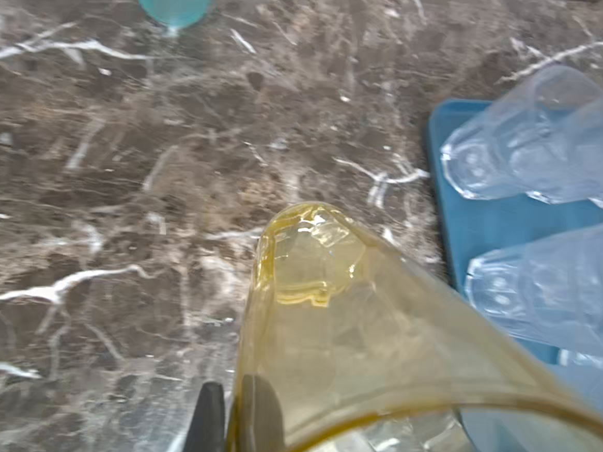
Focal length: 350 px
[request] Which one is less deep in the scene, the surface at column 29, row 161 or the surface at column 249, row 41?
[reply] the surface at column 29, row 161
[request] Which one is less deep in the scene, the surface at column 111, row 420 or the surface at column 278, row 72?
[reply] the surface at column 111, row 420
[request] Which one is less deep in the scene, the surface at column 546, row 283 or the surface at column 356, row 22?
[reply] the surface at column 546, row 283
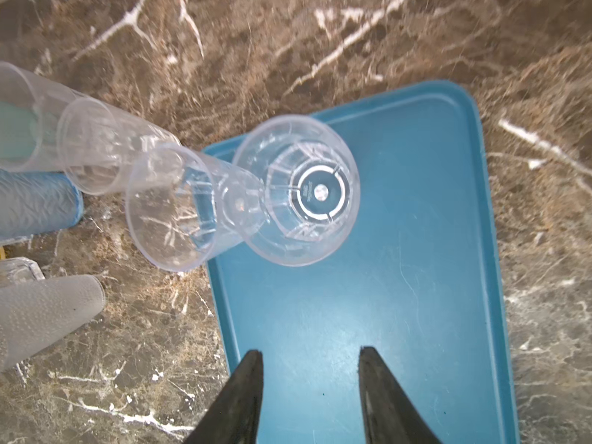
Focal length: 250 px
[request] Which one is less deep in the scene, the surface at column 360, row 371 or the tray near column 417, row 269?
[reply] the surface at column 360, row 371
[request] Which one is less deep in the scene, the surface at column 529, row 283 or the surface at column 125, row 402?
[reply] the surface at column 529, row 283
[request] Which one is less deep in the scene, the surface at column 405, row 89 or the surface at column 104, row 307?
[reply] the surface at column 405, row 89
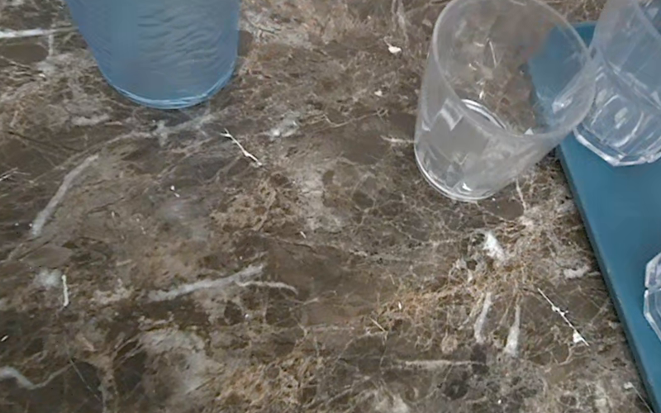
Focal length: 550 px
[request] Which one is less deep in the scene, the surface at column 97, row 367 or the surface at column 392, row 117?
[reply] the surface at column 97, row 367
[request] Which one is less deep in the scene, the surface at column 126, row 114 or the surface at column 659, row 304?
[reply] the surface at column 659, row 304
